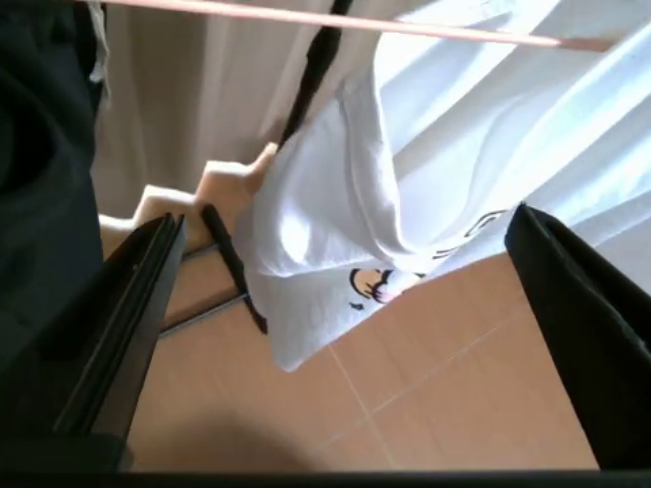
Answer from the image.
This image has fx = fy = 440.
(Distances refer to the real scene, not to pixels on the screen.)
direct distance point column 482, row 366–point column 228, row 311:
78 cm
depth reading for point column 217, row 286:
122 cm
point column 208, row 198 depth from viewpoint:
127 cm
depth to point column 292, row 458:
109 cm
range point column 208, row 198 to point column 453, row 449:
98 cm
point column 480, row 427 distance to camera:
126 cm
